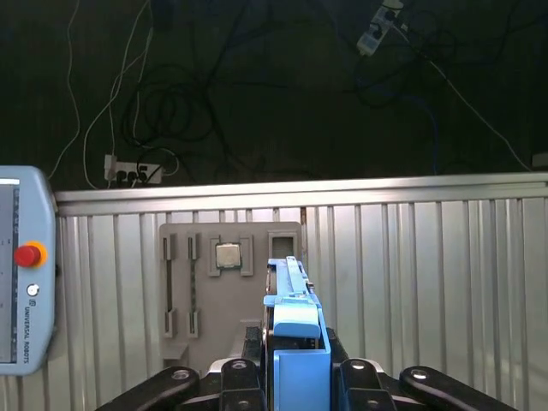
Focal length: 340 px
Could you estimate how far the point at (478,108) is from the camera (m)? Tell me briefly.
I'd estimate 1.304 m.
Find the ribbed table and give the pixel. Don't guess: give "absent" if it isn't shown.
(427,283)
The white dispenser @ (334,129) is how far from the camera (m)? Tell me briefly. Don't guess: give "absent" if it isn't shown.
absent
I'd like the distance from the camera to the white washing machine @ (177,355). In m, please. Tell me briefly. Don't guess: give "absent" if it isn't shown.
absent
